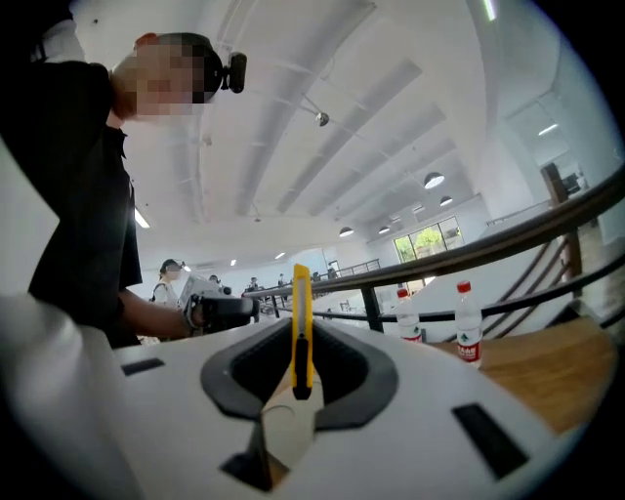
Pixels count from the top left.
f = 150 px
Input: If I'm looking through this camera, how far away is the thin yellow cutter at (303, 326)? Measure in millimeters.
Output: Around 99 mm.
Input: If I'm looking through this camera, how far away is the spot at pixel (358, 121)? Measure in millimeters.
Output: Around 2363 mm.
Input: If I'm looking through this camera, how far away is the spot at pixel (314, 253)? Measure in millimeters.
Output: Around 5785 mm.
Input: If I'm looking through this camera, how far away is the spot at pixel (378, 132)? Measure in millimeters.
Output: Around 2583 mm.
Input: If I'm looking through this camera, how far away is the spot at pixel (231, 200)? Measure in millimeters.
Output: Around 3567 mm.
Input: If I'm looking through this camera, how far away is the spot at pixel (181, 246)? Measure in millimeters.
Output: Around 3512 mm.
